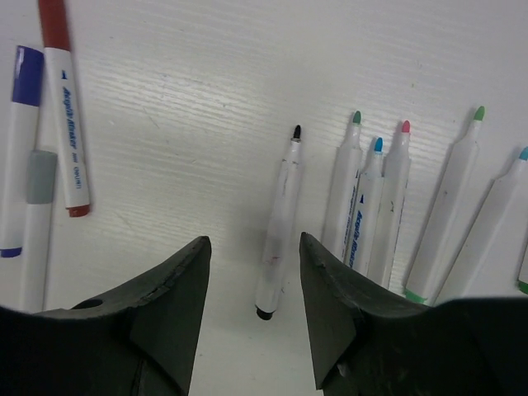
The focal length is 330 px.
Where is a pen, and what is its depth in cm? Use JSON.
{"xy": [283, 212], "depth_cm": 18.2}
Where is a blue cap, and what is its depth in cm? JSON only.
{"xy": [30, 59], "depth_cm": 17.3}
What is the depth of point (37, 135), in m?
0.185
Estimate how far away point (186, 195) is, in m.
0.187
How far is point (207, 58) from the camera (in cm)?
17.3
